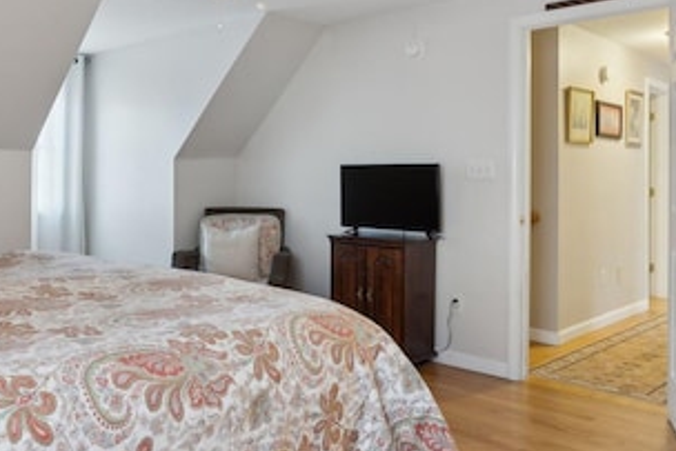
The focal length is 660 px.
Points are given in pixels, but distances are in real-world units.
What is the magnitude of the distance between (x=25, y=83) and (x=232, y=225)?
75.1 inches

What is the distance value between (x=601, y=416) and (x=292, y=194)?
2494 mm

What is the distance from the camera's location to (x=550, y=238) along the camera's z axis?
5057 millimetres

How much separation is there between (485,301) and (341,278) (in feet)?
2.86

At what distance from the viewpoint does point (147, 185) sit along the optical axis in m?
5.18

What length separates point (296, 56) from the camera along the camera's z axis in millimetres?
4918

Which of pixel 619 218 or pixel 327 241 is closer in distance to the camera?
pixel 327 241

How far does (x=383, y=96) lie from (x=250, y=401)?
3.31 metres

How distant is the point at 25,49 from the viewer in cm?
343

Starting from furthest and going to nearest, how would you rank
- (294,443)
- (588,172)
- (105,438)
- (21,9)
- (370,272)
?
(588,172)
(370,272)
(21,9)
(294,443)
(105,438)

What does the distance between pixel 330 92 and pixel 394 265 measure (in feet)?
4.72

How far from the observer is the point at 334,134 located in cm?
490

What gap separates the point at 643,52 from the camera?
615 cm

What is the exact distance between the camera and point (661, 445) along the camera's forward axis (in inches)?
134

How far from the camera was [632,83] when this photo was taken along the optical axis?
601 centimetres

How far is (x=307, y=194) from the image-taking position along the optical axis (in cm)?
510

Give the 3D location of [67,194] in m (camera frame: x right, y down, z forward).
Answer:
(-2.34, -0.26, 5.41)

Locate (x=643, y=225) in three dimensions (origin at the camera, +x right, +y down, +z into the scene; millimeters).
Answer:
(2522, -29, 6376)

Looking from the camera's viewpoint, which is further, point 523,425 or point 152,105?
point 152,105

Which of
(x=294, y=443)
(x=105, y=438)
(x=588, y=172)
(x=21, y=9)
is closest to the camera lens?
(x=105, y=438)

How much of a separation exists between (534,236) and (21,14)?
376cm

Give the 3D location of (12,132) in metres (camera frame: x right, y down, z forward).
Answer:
(-2.09, -0.60, 3.92)

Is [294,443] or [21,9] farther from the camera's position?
[21,9]
